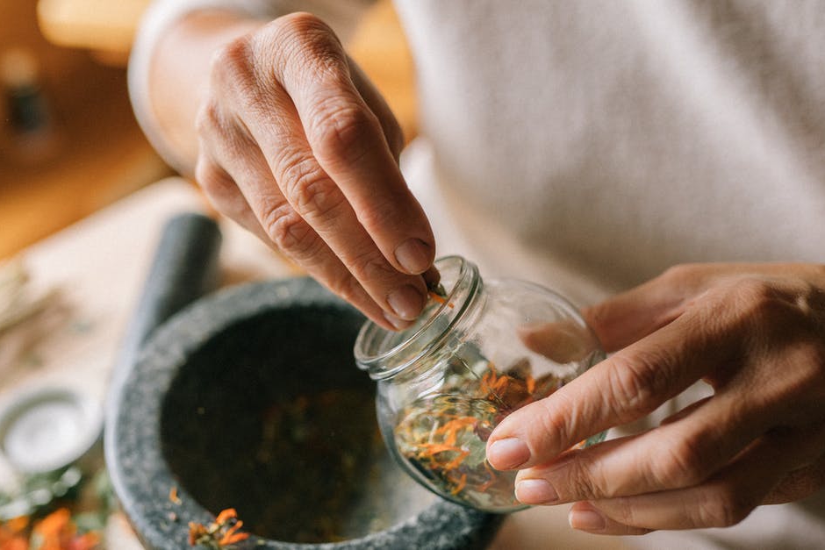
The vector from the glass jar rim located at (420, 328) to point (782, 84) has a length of 171 millimetres.
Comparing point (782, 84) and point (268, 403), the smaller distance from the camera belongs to point (782, 84).
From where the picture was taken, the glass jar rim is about 368 millimetres away.
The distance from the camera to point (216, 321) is 480 millimetres.
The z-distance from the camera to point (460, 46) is 466 millimetres.
